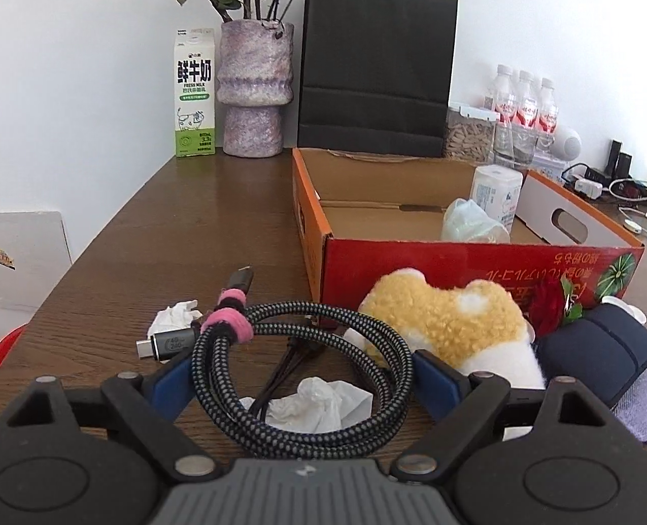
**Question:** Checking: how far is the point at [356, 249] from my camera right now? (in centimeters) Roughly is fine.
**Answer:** roughly 22 cm

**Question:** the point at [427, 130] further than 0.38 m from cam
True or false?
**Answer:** true

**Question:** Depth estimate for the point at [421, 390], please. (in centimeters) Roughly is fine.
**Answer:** roughly 12 cm

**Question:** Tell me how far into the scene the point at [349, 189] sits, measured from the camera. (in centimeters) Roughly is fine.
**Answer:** roughly 44 cm

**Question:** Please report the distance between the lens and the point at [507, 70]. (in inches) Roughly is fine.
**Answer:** roughly 25 in

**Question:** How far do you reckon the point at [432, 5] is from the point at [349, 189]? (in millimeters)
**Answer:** roughly 379 mm

